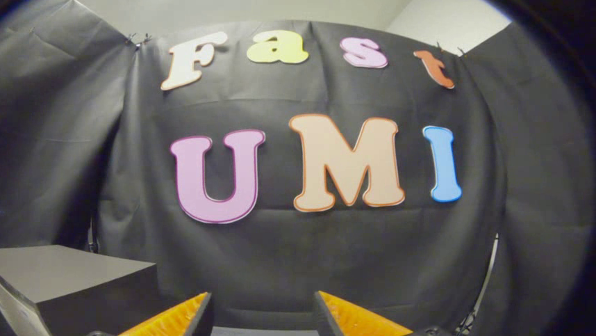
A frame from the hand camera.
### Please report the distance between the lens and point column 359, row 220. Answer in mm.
Approx. 456mm

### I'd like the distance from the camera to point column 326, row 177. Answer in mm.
Approx. 466mm

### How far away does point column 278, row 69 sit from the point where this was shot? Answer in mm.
Approx. 549mm

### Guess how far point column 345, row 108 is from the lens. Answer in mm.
Approx. 513mm

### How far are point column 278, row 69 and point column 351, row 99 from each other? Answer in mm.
Approx. 204mm

